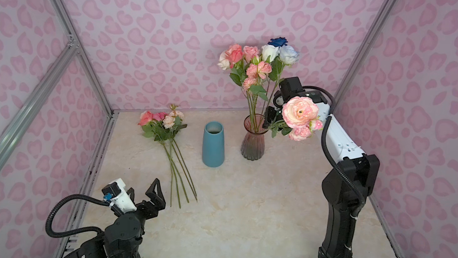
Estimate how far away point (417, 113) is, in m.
0.779
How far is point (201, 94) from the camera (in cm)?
120.3
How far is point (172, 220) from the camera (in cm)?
87.4
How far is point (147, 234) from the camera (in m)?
0.842
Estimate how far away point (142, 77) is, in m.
1.109
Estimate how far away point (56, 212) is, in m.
0.448
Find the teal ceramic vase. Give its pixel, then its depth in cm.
(213, 146), 93.3 cm
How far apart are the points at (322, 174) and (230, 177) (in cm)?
39.1
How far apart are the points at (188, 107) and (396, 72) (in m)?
0.898
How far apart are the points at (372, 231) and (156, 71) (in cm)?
108.2
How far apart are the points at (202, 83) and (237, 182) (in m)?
0.502
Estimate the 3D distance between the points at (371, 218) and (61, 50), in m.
1.330
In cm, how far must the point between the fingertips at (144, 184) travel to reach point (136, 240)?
20.7
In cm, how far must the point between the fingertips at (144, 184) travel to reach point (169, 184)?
25.7
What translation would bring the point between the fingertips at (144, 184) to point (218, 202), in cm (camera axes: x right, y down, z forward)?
22.7, 12.2, 22.1
